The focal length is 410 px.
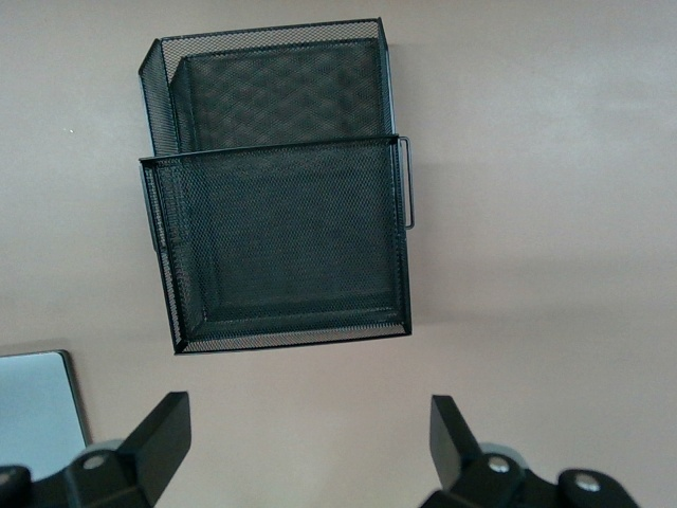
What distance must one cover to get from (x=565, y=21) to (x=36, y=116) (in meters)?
0.68

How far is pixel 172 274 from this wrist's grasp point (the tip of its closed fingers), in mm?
309

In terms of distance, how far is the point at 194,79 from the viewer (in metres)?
0.51

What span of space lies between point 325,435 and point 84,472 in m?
0.55

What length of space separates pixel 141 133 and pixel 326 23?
27.3 centimetres

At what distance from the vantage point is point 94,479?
99 millimetres

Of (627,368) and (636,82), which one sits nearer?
(636,82)

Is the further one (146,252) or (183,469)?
(183,469)

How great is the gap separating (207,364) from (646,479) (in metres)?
0.68

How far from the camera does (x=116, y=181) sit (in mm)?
537

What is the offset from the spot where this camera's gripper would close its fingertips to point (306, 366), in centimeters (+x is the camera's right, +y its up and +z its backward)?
(-3.9, -9.9, -42.0)

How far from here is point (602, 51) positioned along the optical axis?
508 mm

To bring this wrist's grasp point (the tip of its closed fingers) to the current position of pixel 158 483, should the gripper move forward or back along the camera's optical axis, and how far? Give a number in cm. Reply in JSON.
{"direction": "back", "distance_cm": 4.1}

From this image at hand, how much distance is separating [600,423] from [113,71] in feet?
2.72

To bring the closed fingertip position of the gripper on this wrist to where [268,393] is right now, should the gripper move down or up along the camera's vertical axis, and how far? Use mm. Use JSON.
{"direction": "down", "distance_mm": 139}

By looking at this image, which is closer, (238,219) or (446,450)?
(446,450)

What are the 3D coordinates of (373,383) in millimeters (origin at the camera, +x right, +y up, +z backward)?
(47, -184, -588)

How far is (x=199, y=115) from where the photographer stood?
1.708ft

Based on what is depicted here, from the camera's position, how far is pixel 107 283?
56.2 cm

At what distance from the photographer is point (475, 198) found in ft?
1.77

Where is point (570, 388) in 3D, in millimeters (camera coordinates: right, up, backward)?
(333, -193, -589)

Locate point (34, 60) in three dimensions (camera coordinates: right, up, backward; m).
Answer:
(-0.386, 0.245, -0.510)

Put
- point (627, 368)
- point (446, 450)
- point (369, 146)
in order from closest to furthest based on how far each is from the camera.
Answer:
point (446, 450), point (369, 146), point (627, 368)

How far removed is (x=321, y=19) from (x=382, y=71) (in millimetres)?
110

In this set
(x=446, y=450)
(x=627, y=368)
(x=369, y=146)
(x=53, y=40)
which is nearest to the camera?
(x=446, y=450)

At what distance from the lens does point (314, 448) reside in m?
0.61

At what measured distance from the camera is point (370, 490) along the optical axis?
0.62m
